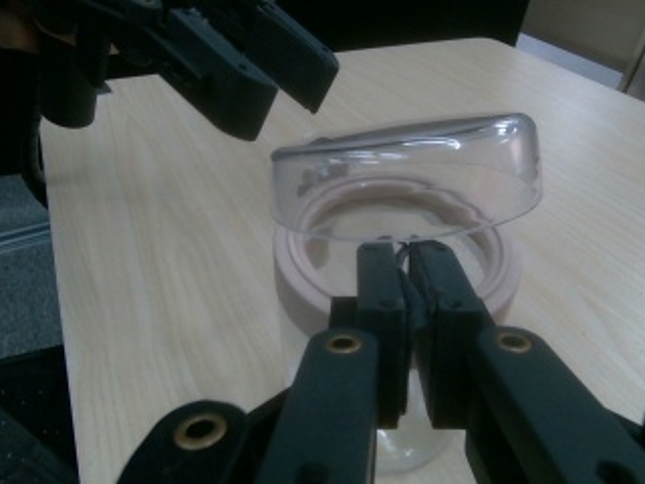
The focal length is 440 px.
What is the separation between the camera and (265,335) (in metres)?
0.224

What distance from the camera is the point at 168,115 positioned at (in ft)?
1.344

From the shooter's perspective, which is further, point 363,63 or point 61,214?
point 363,63

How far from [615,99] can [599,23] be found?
1.580m

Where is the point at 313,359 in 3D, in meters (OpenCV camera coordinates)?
(-0.001, 0.017, 0.064)

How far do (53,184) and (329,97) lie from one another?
0.261 meters

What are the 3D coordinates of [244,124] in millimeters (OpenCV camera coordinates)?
(-25, -39, 147)

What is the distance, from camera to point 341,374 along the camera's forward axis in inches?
2.41

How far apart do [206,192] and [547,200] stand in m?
0.255

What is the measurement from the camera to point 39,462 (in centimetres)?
27.6

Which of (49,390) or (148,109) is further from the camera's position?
(148,109)

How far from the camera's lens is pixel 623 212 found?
313mm

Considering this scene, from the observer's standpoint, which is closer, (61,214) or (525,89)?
(61,214)

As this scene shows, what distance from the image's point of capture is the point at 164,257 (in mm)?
269

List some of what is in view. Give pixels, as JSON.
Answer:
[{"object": "lifted clear lid", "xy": [418, 176]}]

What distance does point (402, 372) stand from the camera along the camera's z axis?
0.073m

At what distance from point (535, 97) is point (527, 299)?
0.329 metres

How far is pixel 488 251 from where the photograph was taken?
12.9 centimetres
